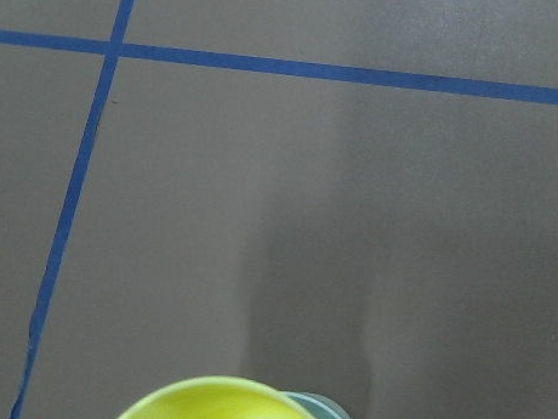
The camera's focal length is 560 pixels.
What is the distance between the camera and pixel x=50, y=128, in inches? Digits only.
15.5
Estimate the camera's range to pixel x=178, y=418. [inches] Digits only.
8.1
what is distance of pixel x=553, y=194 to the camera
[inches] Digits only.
12.6
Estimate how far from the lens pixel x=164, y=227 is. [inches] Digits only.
14.3
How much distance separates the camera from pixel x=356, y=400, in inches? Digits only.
12.6
